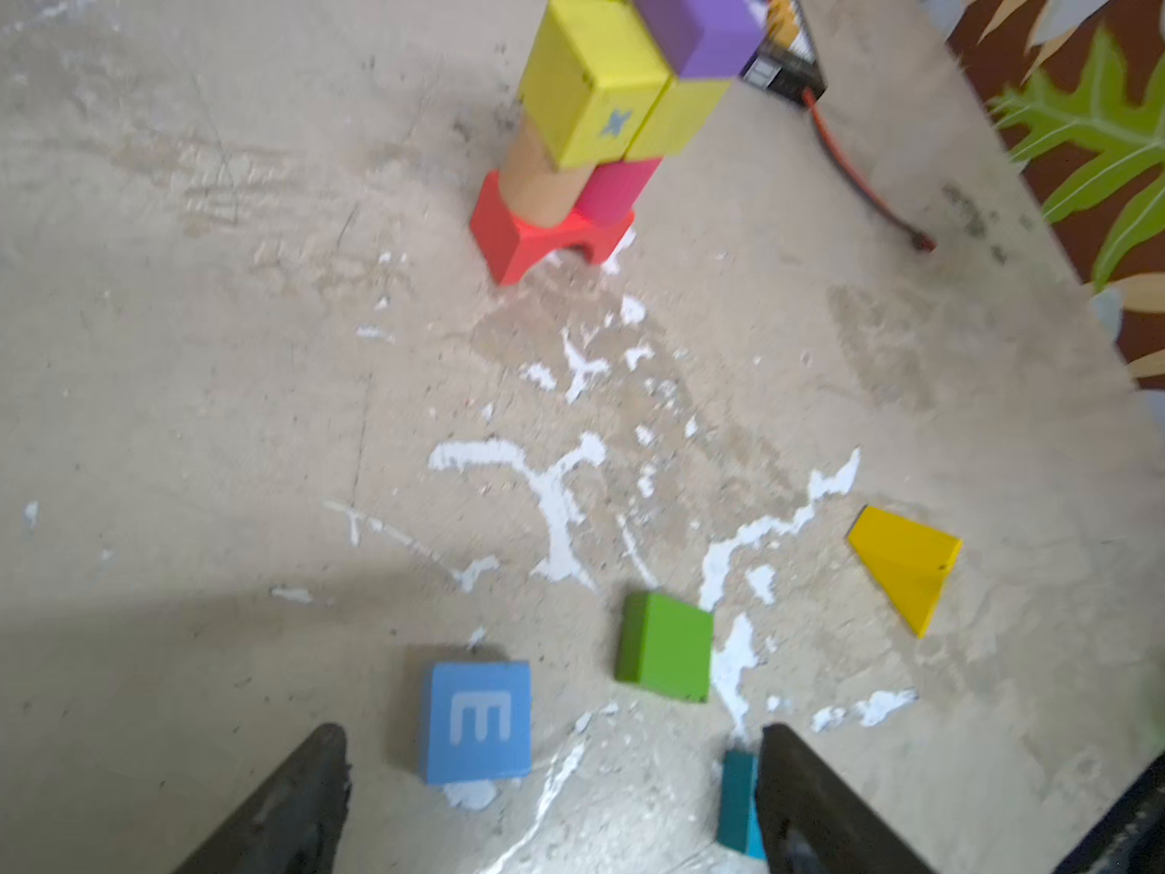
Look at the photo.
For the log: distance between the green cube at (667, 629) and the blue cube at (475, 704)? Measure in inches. 2.8 inches or so.
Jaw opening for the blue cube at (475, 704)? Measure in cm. It's about 3.2 centimetres across.
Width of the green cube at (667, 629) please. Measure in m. 0.032 metres or so.
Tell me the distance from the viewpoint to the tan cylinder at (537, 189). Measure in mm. The tan cylinder at (537, 189) sits about 185 millimetres away.
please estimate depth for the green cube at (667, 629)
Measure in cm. About 18.4 centimetres.
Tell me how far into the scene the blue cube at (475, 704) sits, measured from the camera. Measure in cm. Depth: 15.2 centimetres.
